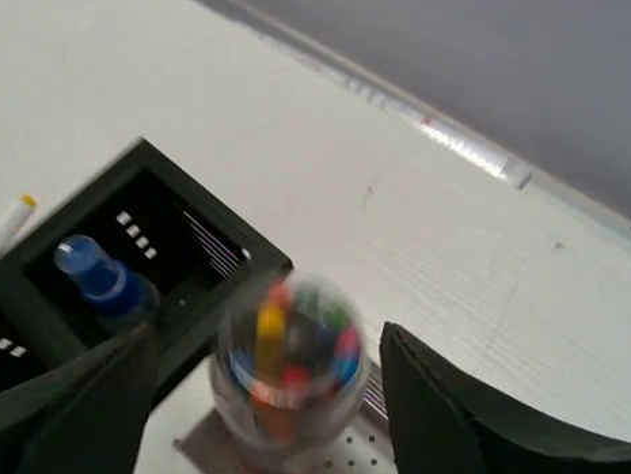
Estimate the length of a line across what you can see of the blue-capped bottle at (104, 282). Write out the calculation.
Actual span ~ 2.2 cm
Opposite edges: (85, 298), (125, 266)
Span in the image = sqrt((125 - 85)**2 + (298 - 266)**2) = 51 px
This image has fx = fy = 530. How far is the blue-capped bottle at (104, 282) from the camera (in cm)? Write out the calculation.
Distance = focal length * actual span / span in the image = 530 * 2.2 / 51 = 22.9 cm
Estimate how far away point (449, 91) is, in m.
0.411
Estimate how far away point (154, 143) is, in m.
0.434
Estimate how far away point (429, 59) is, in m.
0.401
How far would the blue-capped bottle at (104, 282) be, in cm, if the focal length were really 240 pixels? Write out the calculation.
Distance = focal length * actual span / span in the image = 240 * 2.2 / 51 = 10.4 cm
